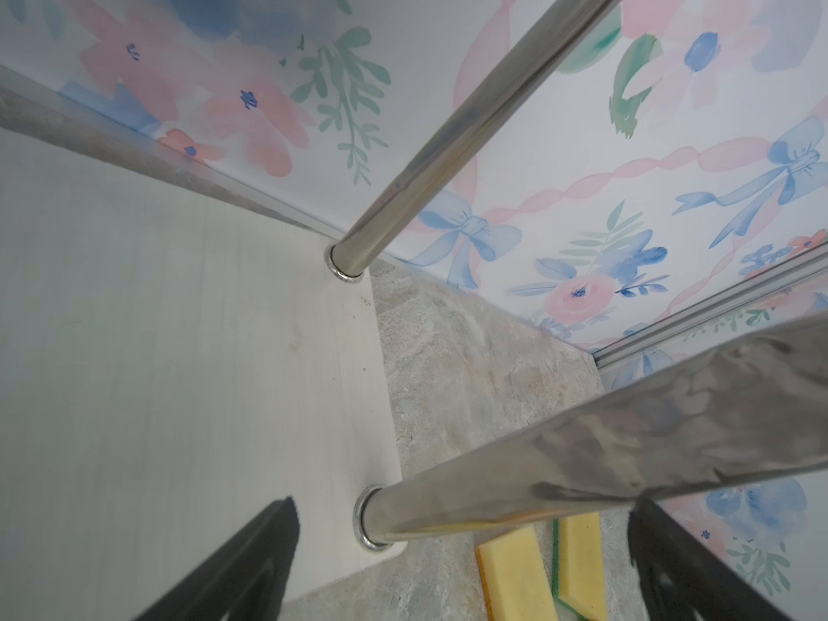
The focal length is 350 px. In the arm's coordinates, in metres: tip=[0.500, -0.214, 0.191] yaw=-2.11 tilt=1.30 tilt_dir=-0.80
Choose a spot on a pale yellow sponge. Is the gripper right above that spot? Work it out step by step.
Pale yellow sponge: at (513, 576)
Going straight down, the gripper lands at: (286, 571)
Offset right in the image ≈ 0.213 m
Offset up in the image ≈ 0.019 m
Image right, in the arm's axes = (cos(yaw), sin(yaw)) = (cos(-2.11), sin(-2.11)) = (-0.513, -0.858)
Image up, in the arm's axes = (-sin(yaw), cos(yaw)) = (0.858, -0.513)
Move = offset right × image right + offset up × image up = 0.213 × (-0.513, -0.858) + 0.019 × (0.858, -0.513) = (-0.093, -0.193) m
New position = tip + move = (0.500, -0.214) + (-0.093, -0.193) = (0.407, -0.407) m
Distance to move = √((-0.093)² + (-0.193)²) = 0.214 m
Lined up (within 0.02 m)? 0.214 ≥ 0.02, so no
